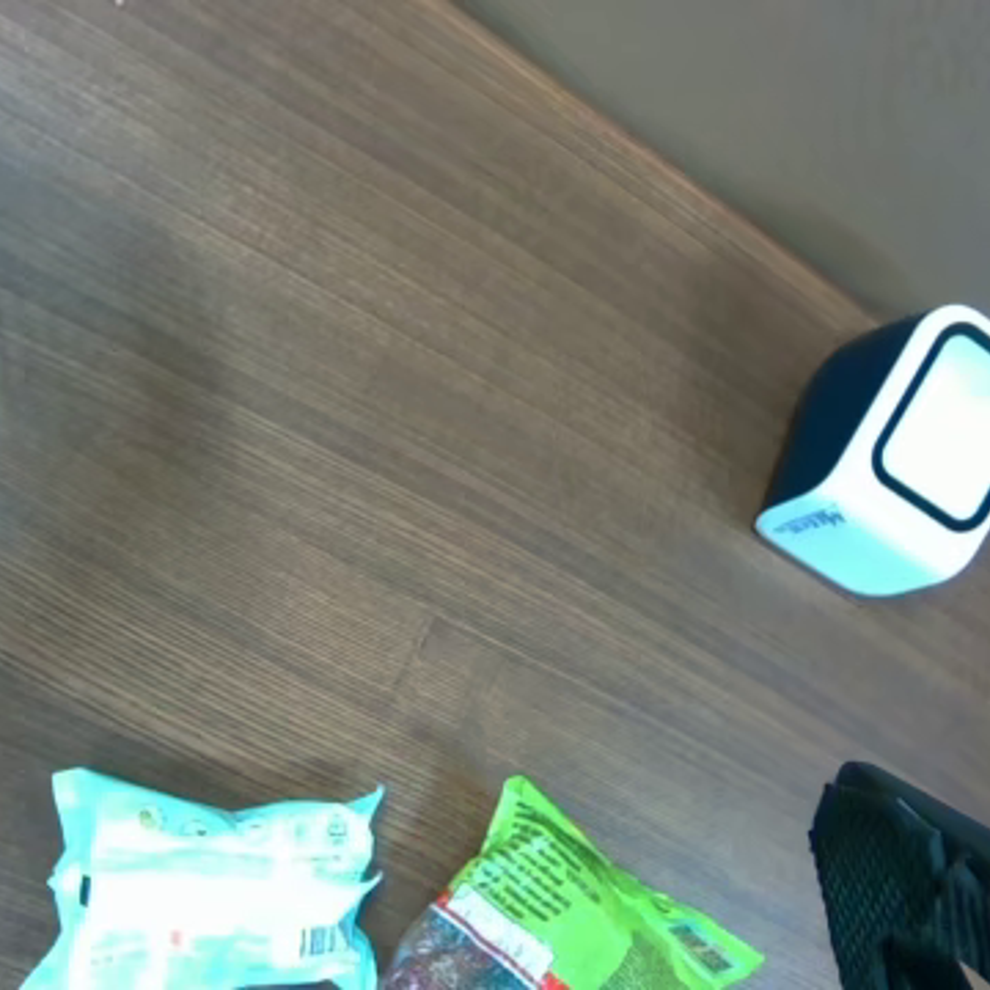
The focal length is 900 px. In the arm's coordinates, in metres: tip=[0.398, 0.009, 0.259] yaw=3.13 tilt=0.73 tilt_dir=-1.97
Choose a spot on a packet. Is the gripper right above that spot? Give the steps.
Packet: at (207, 895)
Where the gripper would land: (153, 717)
Error right in the picture ≈ 0.019 m
Error up in the picture ≈ -0.060 m
Picture right, in the arm's axes = (cos(yaw), sin(yaw)) = (cos(3.13), sin(3.13)) = (-1.000, 0.012)
Picture up, in the arm's axes = (-sin(yaw), cos(yaw)) = (-0.012, -1.000)
Move = error right × picture right + error up × picture up = 0.019 × (-1.000, 0.012) + (-0.060) × (-0.012, -1.000) = (-0.018, 0.060) m
Target = tip + move = (0.398, 0.009) + (-0.018, 0.060) = (0.380, 0.069) m
Distance to move = √((-0.018)² + 0.060²) = 0.063 m
Lined up (within 0.02 m)? 0.063 ≥ 0.02, so no
